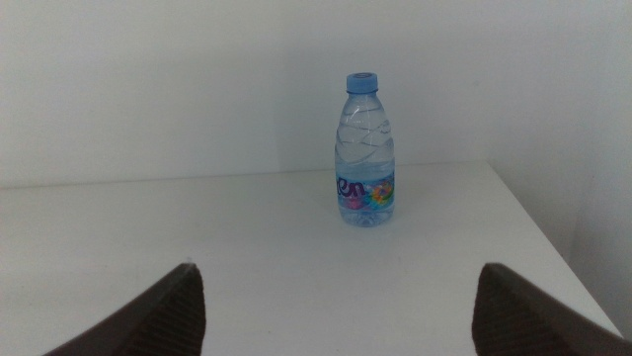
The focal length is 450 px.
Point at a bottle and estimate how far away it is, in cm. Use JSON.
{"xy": [365, 157], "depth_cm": 46.7}
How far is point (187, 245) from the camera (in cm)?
50.3
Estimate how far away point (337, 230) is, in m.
0.512
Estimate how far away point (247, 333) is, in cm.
37.6
